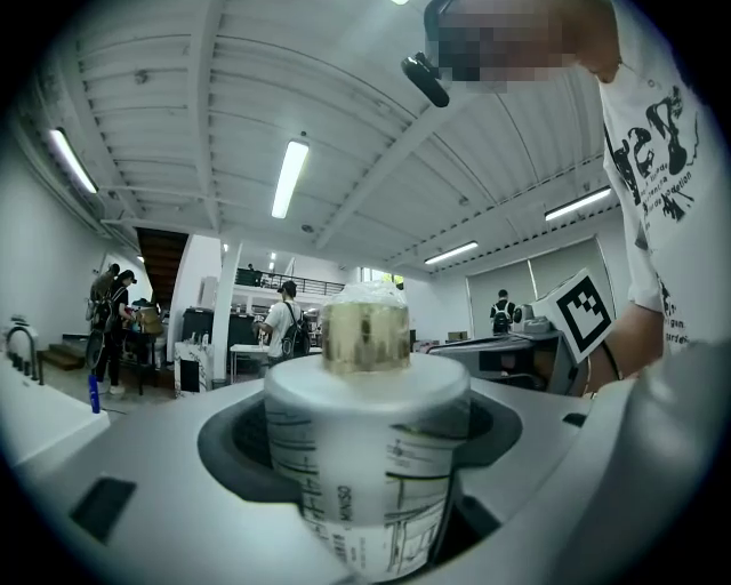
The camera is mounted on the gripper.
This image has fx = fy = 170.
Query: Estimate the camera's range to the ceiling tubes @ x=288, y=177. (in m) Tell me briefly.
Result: Looks like 1.59 m.
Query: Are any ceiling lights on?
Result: Yes, several are on.
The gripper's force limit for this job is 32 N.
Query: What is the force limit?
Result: The gripper's force limit is 32 N.
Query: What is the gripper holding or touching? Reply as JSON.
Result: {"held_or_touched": "whitish printed container with a gold-coloured top"}
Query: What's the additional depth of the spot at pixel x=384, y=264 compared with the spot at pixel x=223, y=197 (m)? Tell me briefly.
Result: About 2.85 m further away.
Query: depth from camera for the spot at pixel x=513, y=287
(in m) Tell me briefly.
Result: That's 4.09 m.
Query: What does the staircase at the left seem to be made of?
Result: The brown staircase seems to be made of wood.
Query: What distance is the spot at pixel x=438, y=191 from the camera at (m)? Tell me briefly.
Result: Estimated at 2.28 m.
